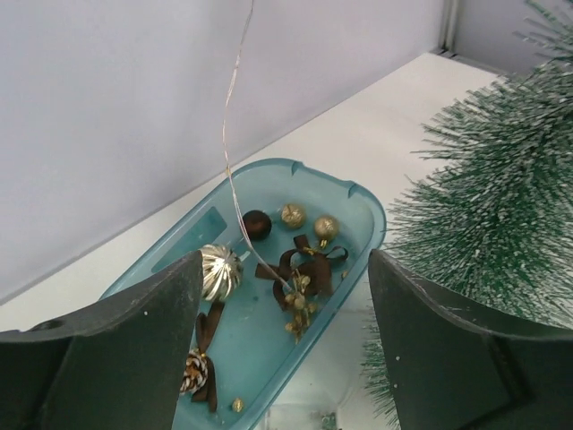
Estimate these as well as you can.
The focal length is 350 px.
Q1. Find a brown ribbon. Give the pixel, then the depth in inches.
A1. [211, 385], 15.9in

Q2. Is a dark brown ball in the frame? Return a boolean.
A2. True

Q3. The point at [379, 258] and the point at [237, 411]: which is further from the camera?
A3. Looks like the point at [237, 411].

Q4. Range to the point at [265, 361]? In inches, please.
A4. 16.5in, roughly.

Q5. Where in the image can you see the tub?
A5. [295, 166]

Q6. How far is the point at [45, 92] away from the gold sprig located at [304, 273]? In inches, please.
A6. Roughly 16.4in.

